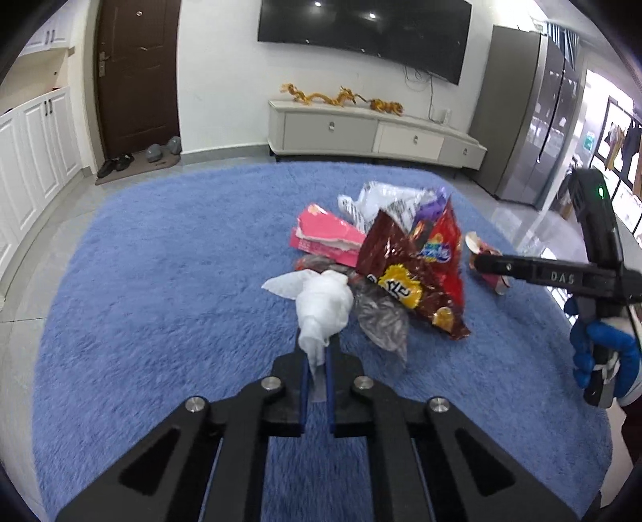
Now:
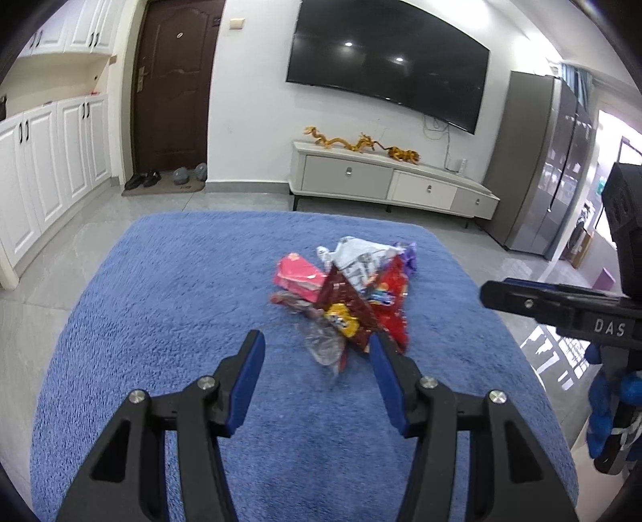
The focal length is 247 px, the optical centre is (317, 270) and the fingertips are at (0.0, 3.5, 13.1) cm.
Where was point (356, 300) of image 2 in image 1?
[415, 259]
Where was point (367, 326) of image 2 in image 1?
[431, 291]
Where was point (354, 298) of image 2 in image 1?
[413, 256]
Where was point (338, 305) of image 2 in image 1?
[395, 267]
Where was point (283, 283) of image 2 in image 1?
[303, 245]
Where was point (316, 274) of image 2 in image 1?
[347, 229]
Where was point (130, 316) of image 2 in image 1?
[108, 322]
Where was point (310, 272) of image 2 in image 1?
[338, 227]
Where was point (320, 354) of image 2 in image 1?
[381, 336]
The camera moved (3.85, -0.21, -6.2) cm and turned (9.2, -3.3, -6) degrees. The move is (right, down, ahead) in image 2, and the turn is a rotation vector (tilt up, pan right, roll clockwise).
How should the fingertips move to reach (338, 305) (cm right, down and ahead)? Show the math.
Match in image 1: (395, 267)
Lens distortion: small
Without the rotation = (395, 267) rotated by (-9.2, 3.3, 6) degrees = (410, 316)
Parallax in x = 410 − 338 = 72 px
Pixels from centre = 410 − 317 = 93 px
Depth = (focal length × move right − pixels from centre × move ahead) / parallax = (247 × 3.85 − 93 × (-6.2)) / 72 = (950.95 − (-576.6)) / 72 = 1527.55 / 72 = 21.2 cm
Right of the camera = (x − centre x) × depth / focal length = (338 − 317) × 21.2 / 247 = 1.8 cm
Down from the camera = (y − centre y) × depth / focal length = (305 − 270) × 21.2 / 247 = 3.0 cm
Offset = (right, down, depth) − fingertips = (1.8, 3.0, 21.2) − (0.0, 3.5, 13.1) = (1.8, -0.5, 8.1) cm
Between the fingers? no
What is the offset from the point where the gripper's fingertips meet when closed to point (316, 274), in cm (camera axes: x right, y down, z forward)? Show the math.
Match in image 1: (347, 229)
Lens distortion: small
Without the rotation = (347, 229) rotated by (-9.2, 3.3, 6) degrees = (363, 273)
Parallax in x = 363 − 316 = 47 px
Pixels from centre = 363 − 317 = 46 px
Depth = (focal length × move right − pixels from centre × move ahead) / parallax = (247 × 3.85 − 46 × (-6.2)) / 47 = (950.95 − (-285.2)) / 47 = 1236.15 / 47 = 26.3 cm
Right of the camera = (x − centre x) × depth / focal length = (316 − 317) × 26.3 / 247 = -0.1 cm
Down from the camera = (y − centre y) × depth / focal length = (274 − 270) × 26.3 / 247 = 0.4 cm
Offset = (right, down, depth) − fingertips = (-0.1, 0.4, 26.3) − (0.0, 3.5, 13.1) = (-0.1, -3.1, 13.2) cm
Between the fingers? no
